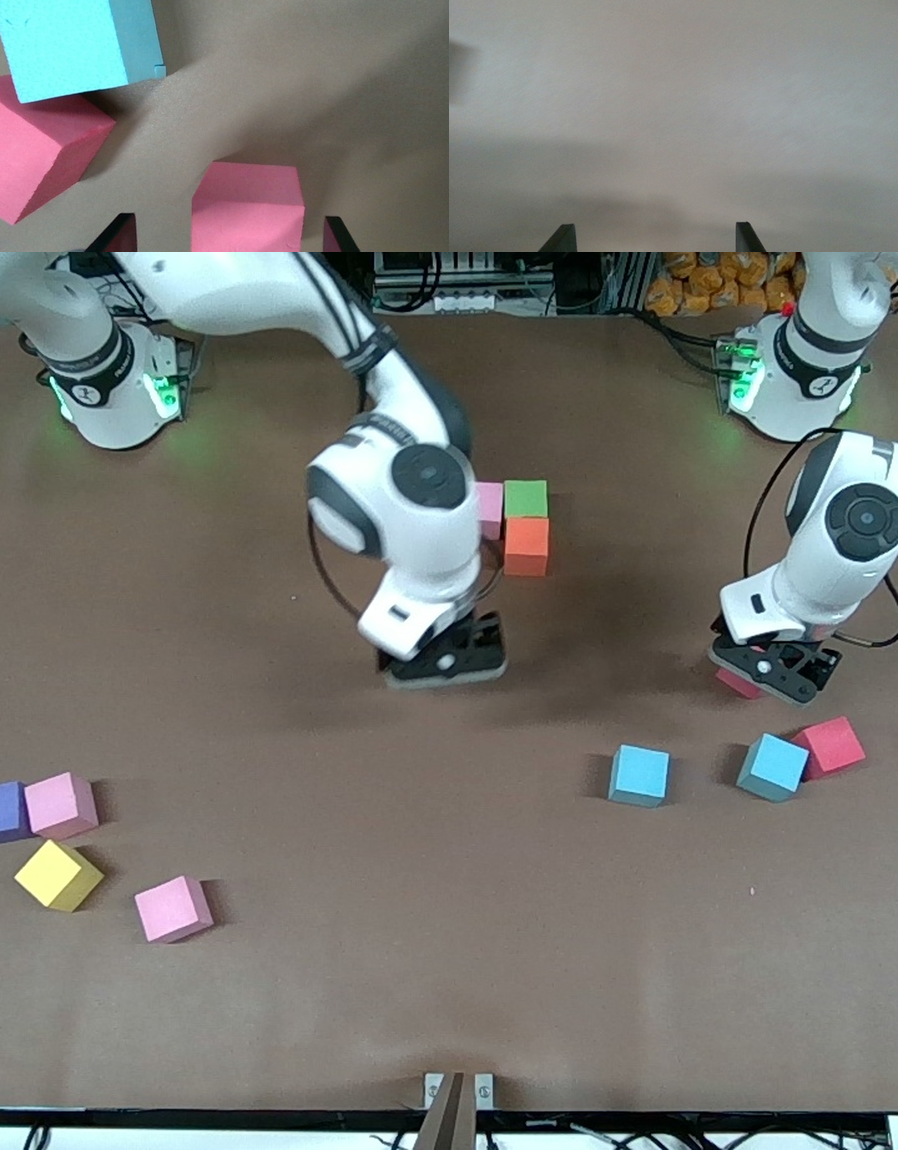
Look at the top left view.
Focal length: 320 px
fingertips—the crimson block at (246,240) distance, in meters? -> That's about 0.012 meters.
